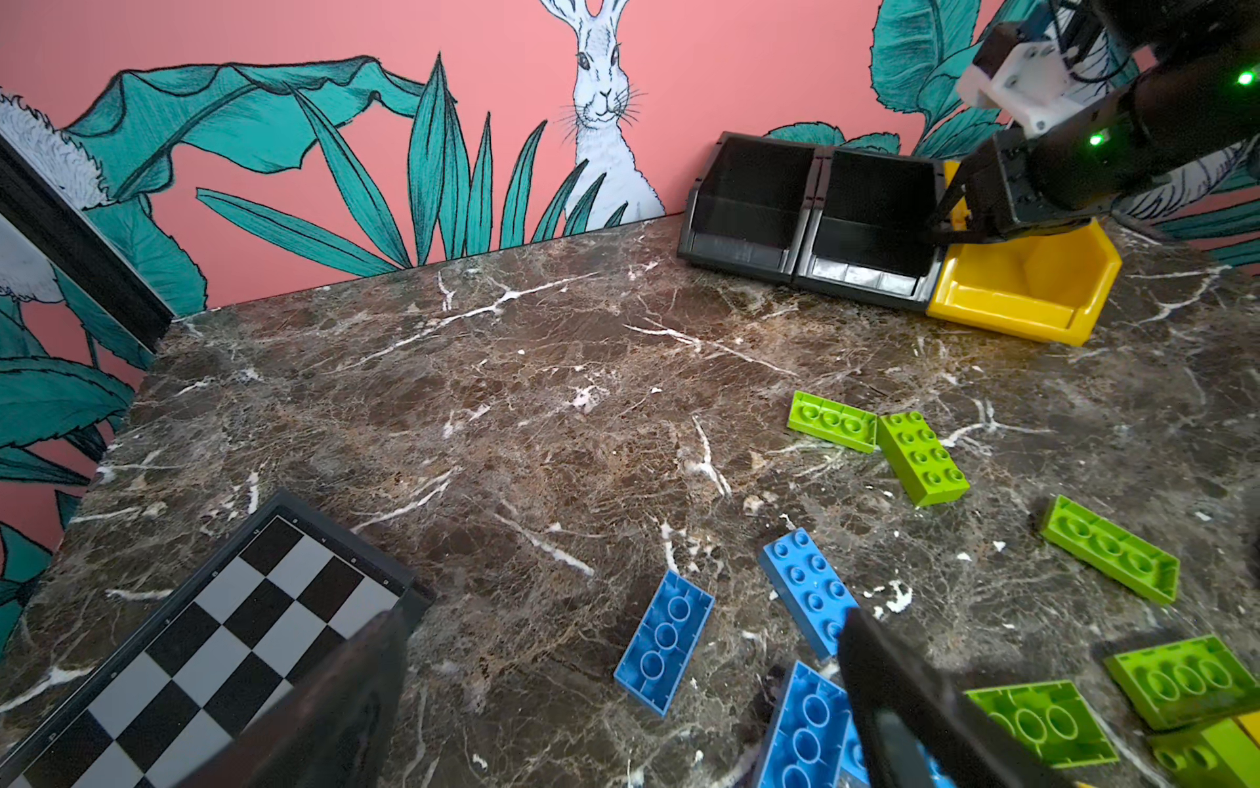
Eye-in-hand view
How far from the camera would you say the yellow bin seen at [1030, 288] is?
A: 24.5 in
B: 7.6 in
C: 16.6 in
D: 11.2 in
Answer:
C
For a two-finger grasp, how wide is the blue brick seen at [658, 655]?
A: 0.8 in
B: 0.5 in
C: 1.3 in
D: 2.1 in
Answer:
C
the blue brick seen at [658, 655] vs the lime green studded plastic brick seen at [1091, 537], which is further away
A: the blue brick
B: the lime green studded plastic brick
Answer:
B
